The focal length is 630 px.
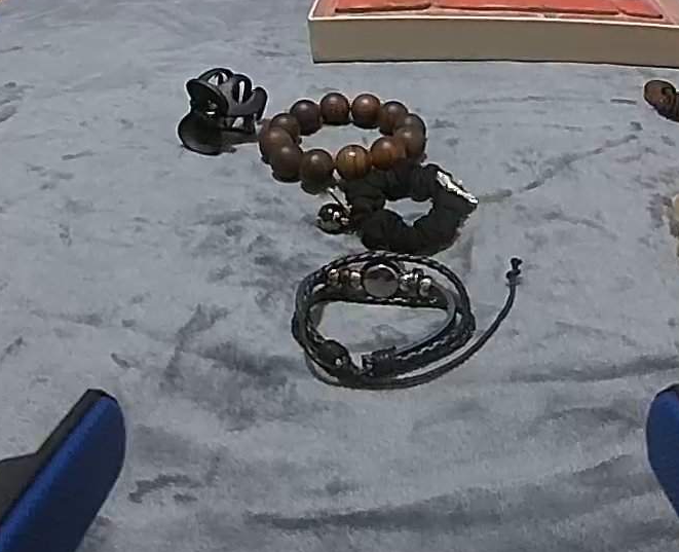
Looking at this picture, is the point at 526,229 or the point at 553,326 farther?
the point at 526,229

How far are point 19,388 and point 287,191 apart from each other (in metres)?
0.17

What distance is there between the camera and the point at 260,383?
22.9 centimetres

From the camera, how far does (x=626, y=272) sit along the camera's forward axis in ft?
0.84

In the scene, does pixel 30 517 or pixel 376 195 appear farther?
pixel 376 195

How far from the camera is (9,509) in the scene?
75 millimetres

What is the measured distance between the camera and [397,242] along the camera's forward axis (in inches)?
11.17

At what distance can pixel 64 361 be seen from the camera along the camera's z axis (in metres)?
0.24

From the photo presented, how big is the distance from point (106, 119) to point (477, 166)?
0.834 ft

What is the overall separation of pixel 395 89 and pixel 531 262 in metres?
0.20

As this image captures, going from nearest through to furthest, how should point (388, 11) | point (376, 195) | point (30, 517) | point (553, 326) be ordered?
point (30, 517)
point (553, 326)
point (376, 195)
point (388, 11)

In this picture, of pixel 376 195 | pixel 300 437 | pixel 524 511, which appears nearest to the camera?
pixel 524 511

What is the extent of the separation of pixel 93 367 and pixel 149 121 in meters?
0.22

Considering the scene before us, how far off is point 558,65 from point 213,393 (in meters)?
0.35

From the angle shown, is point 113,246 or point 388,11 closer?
point 113,246

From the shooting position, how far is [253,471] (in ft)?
0.66

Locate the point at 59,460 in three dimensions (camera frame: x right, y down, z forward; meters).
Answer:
(-0.043, 0.029, 0.088)

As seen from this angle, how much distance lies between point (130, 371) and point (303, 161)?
0.475 feet

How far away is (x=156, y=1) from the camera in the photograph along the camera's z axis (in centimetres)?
63.9

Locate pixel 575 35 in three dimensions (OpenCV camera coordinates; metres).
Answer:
(0.174, -0.175, 0.420)

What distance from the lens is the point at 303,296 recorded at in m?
0.25

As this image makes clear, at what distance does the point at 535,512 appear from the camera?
17.5 centimetres

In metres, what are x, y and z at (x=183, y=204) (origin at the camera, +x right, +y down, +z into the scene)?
(-0.083, -0.037, 0.328)
